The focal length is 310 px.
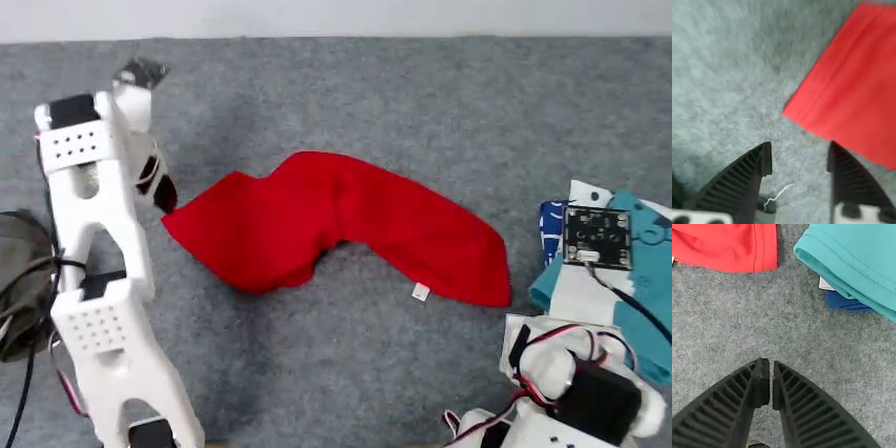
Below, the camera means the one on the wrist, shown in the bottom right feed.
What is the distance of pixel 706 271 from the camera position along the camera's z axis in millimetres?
242

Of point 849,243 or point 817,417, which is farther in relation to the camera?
point 849,243

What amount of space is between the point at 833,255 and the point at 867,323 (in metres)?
0.09

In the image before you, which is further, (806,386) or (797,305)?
(797,305)

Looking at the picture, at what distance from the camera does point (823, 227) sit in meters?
0.19

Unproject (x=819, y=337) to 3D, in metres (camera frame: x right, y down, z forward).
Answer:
(0.029, 0.001, 0.252)

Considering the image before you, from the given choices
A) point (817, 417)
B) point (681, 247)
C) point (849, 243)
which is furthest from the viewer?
point (681, 247)

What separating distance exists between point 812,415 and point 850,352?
16.2 centimetres

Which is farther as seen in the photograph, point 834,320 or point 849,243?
point 834,320

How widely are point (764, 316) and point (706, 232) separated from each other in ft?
0.26

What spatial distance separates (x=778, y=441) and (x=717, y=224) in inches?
6.87

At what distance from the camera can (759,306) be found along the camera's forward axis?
24.7 centimetres

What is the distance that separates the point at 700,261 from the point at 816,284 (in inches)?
3.68

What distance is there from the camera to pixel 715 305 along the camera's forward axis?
24.4 cm

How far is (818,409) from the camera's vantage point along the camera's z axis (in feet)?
0.34

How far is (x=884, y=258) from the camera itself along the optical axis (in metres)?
0.19

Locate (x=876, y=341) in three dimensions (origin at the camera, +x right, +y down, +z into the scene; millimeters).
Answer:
(77, 5, 256)

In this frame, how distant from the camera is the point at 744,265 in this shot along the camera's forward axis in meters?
0.23

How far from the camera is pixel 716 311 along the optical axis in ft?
0.80

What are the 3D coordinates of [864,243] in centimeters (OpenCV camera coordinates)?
(5.1, -5.8, 18.9)

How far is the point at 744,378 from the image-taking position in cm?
12.3

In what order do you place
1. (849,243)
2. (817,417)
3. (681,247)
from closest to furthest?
(817,417), (849,243), (681,247)
